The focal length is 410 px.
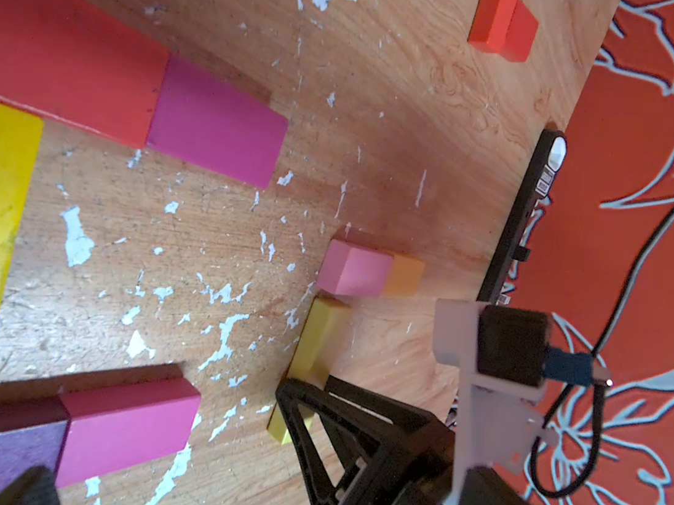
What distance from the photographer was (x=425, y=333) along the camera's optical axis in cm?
45.2

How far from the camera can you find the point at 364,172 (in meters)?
0.256

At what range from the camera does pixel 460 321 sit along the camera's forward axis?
22.9 cm

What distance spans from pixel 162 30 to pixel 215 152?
1.59 inches

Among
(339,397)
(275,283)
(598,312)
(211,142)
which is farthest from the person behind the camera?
(598,312)

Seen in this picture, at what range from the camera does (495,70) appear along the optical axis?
0.363m

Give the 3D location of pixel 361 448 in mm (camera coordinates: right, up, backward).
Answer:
(12, -104, -241)

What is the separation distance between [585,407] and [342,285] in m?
0.579

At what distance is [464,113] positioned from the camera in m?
0.345

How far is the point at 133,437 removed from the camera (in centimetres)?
15.3

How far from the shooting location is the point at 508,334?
0.717 feet

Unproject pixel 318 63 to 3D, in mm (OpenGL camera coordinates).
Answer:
(-10, 82, -193)

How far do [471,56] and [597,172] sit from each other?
1.517ft

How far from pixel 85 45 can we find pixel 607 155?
742mm

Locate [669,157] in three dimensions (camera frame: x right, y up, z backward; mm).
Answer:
(431, 118, -651)

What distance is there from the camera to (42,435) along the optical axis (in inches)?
4.75

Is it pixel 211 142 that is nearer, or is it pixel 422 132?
pixel 211 142

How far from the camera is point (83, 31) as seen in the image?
9.6 cm

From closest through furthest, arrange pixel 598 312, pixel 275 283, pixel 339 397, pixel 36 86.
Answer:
pixel 36 86, pixel 275 283, pixel 339 397, pixel 598 312

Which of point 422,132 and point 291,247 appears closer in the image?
point 291,247

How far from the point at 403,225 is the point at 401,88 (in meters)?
0.099

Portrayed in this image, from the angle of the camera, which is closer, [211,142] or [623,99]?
[211,142]

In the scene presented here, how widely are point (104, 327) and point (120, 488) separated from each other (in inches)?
3.33
